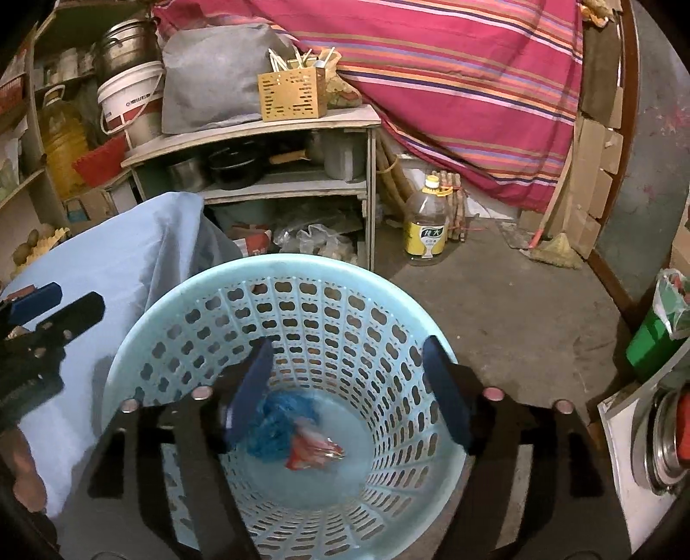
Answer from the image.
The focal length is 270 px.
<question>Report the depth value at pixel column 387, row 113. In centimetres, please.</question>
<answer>83.6</answer>
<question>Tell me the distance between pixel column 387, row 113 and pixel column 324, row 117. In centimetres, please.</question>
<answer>40.8</answer>
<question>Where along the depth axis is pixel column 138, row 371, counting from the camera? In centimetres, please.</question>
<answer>15.5</answer>
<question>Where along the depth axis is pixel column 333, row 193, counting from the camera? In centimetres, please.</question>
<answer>69.3</answer>
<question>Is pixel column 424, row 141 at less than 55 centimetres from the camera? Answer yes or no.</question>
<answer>no</answer>
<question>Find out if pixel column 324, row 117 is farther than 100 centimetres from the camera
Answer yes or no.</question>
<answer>no</answer>
